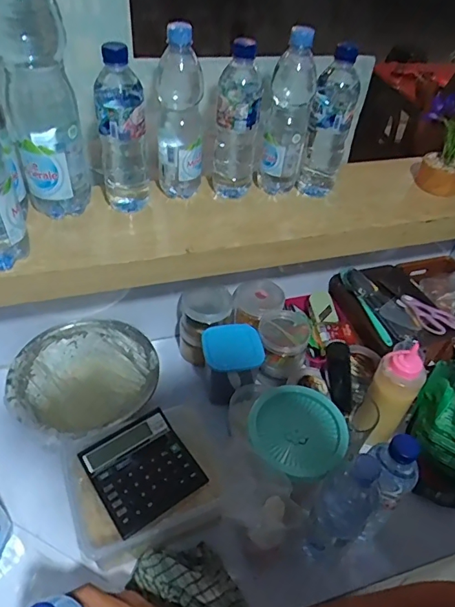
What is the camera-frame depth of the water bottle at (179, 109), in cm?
66.3
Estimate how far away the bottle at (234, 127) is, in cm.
68.3
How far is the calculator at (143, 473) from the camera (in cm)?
61.0
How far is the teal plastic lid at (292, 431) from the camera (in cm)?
62.2
